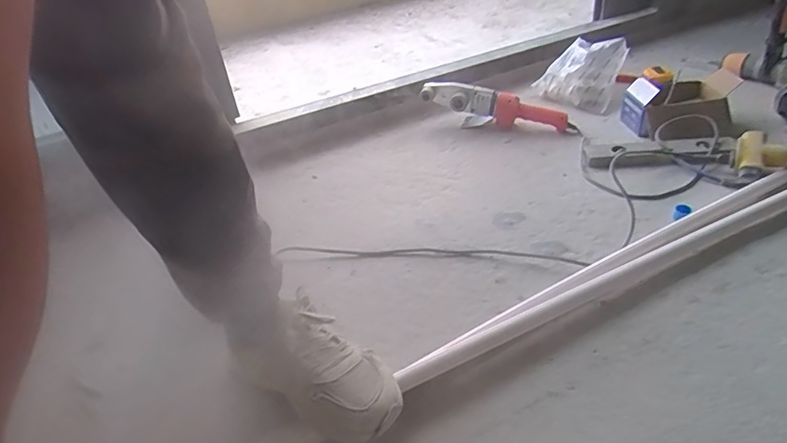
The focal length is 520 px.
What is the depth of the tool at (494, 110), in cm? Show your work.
Edge pixels: (425, 83), (567, 130)
Physical size across the view ≈ 34.1 cm
Apparent size = √((567 - 425)² + (130 - 83)²) = 150 px
Distance from the camera = focal length × physical size / apparent size = 520 × 34.1 / 150 = 118.2 cm
